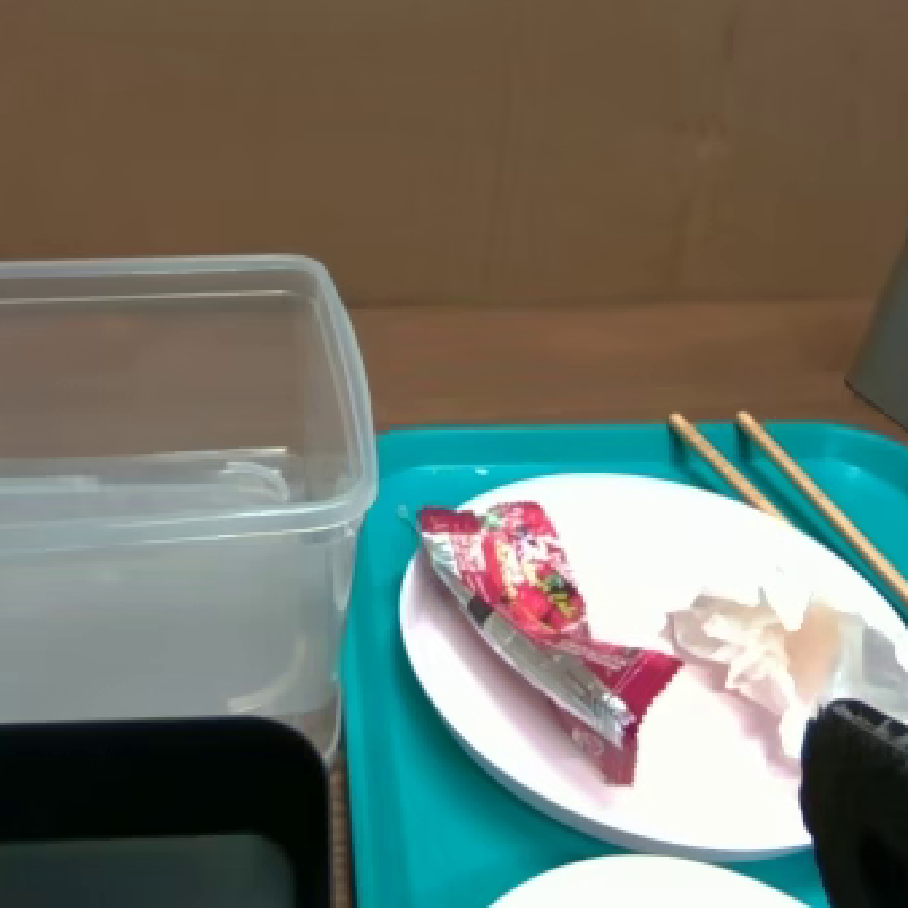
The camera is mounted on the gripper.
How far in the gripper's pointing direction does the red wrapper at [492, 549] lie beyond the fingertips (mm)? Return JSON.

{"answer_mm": 222}

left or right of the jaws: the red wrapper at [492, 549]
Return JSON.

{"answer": "right"}

